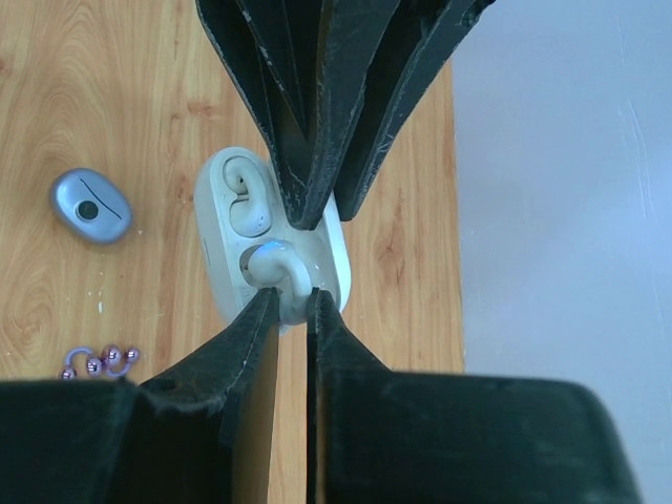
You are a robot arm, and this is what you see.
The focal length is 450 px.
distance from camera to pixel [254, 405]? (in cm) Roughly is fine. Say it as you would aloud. Ten centimetres
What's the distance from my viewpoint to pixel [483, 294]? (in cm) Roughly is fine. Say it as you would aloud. Sixty-five centimetres
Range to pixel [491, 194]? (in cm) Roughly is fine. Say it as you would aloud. Sixty-six centimetres
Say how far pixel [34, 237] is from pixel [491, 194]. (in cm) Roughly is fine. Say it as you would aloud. Fifty-seven centimetres
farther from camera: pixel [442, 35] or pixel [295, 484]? Pixel [295, 484]
